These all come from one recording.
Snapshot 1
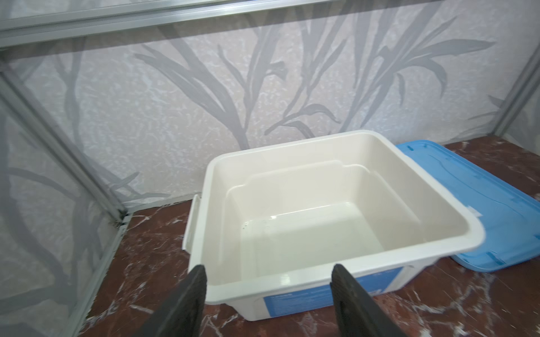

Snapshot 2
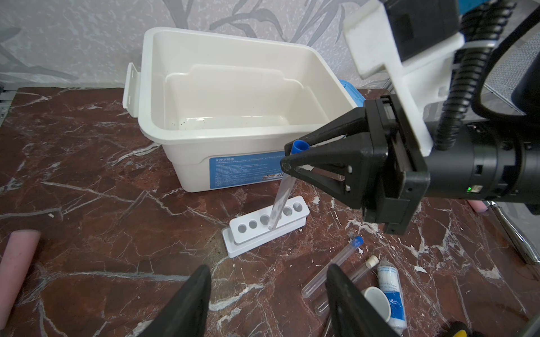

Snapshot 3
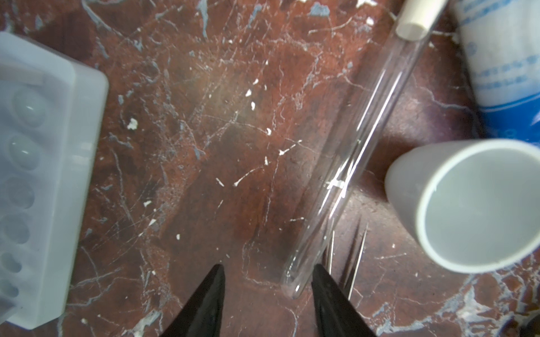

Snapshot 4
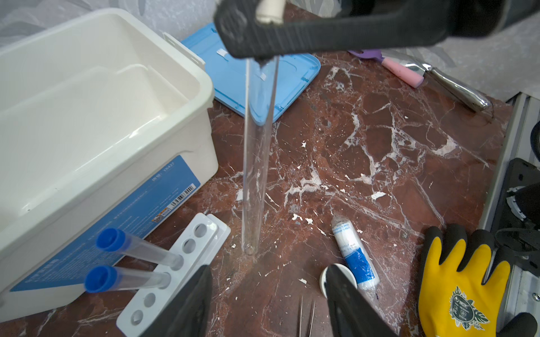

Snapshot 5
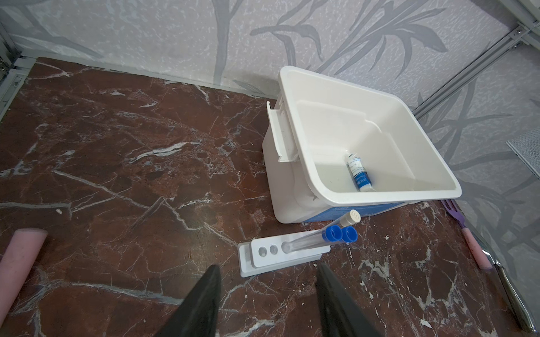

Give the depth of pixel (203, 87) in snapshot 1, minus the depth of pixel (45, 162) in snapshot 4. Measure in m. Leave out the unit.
0.116
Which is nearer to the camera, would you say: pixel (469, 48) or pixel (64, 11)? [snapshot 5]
pixel (64, 11)
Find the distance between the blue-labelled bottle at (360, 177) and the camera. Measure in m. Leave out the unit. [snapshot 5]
0.483
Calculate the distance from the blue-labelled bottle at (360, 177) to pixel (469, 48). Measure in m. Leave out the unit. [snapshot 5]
0.556
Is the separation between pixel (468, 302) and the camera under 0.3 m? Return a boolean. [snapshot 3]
true
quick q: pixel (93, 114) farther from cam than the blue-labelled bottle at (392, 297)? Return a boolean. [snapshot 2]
true
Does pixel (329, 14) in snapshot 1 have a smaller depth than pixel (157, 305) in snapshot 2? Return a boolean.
false
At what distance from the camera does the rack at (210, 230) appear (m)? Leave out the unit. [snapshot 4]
0.256
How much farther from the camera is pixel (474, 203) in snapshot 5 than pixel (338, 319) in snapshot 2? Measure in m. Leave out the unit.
0.570
